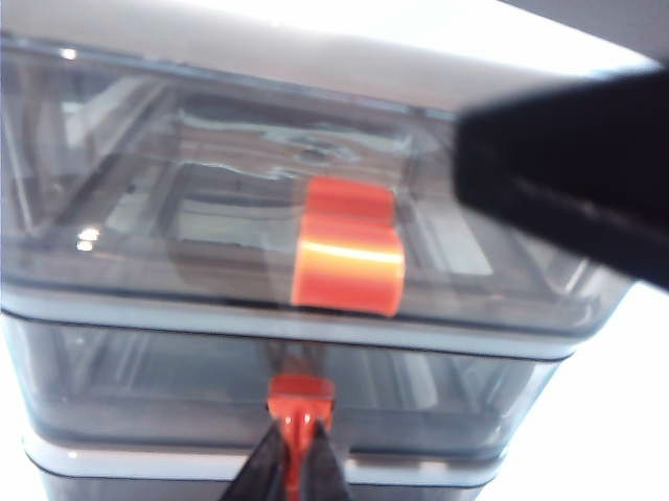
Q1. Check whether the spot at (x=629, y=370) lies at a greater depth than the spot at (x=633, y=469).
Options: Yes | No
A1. Yes

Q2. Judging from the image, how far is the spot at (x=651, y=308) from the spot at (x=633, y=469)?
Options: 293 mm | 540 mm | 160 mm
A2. 160 mm

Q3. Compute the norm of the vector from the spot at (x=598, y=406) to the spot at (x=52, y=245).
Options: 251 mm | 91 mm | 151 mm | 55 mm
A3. 251 mm

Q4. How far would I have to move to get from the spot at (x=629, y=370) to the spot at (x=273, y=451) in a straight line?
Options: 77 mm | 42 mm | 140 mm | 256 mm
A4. 256 mm

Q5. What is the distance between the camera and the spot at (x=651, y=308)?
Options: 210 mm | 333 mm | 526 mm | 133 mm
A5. 333 mm

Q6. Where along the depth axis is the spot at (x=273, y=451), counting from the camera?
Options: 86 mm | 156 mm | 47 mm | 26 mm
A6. 86 mm

